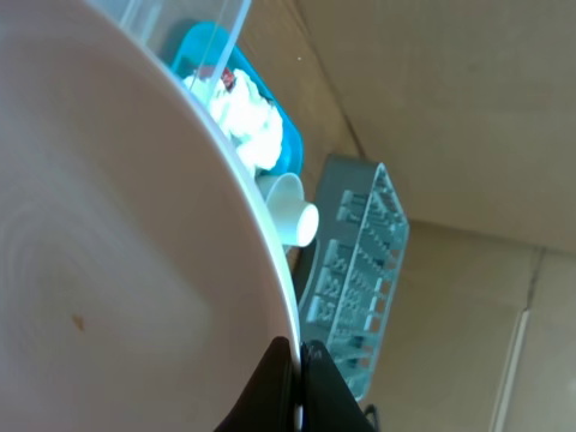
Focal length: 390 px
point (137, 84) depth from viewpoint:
0.101 metres
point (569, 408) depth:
0.993 metres
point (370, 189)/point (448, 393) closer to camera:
point (370, 189)
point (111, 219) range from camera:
0.124 metres
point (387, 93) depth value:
0.666 metres
